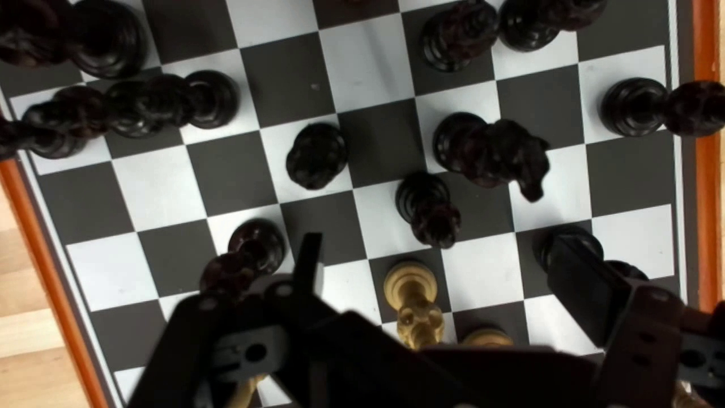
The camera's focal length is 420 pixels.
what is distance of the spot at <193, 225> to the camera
222 mm

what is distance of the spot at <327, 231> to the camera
223 mm

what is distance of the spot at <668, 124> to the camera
165 mm

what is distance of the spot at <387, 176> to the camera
215 mm

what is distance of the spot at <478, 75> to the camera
203 mm

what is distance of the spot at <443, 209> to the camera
166 mm

